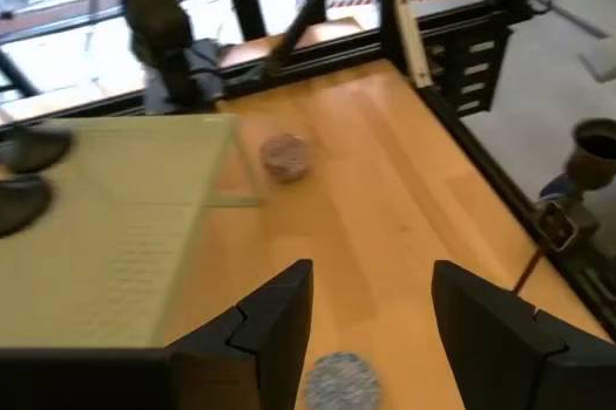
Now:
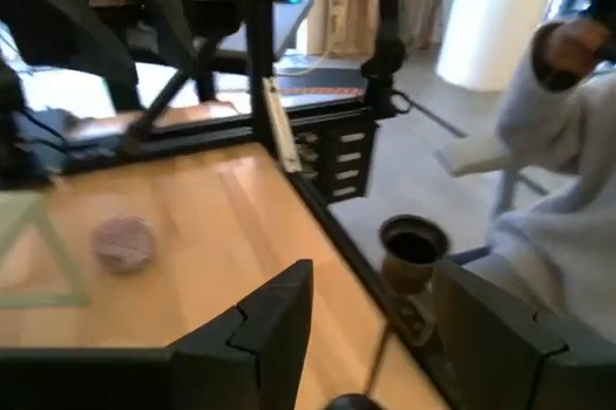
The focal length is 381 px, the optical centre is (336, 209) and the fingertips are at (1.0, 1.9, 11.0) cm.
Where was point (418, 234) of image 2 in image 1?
[608, 136]
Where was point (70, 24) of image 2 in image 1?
out of view
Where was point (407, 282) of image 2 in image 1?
[590, 176]
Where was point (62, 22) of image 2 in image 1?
out of view
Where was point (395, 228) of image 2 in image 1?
[586, 130]
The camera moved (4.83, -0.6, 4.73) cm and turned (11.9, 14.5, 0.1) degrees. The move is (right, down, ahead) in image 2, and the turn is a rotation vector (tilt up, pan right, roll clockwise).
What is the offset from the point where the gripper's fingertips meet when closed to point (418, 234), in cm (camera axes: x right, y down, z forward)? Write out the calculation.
In image 1: (608, 136)
Lens distortion: small
Corrected for the turn = (608, 136) rotated by (-11.9, -14.5, -0.1) degrees = (479, 220)
Shift in x = 479 − 418 = 61 px
Pixels from centre = 479 − 336 = 143 px
Depth = (focal length × move right − pixels from centre × move ahead) / shift = (381 × 4.83 − 143 × 4.73) / 61 = (1840.23 − 676.39) / 61 = 1163.84 / 61 = 19.1 cm
Right of the camera = (x − centre x) × depth / focal length = (418 − 336) × 19.1 / 381 = 4.1 cm
Down from the camera = (y − centre y) × depth / focal length = (234 − 209) × 19.1 / 381 = 1.3 cm
From the fingertips = (right, down, depth) − fingertips = (4.1, 1.3, 19.1) − (1.0, 1.9, 11.0) = (3.1, -0.6, 8.1) cm
Is that point where the fingertips would close? no
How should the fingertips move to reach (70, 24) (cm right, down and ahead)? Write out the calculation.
In image 1: out of view, so can't triangulate
Depth by eye ≈ 19.1 cm
Right of the camera ≈ -13.5 cm
Down from the camera ≈ -9.5 cm
From the fingertips = (right, down, depth) − fingertips = (-13.5, -9.5, 19.1) − (1.0, 1.9, 11.0) = (-14.5, -11.4, 8.1) cm
Is that point where the fingertips would close? no
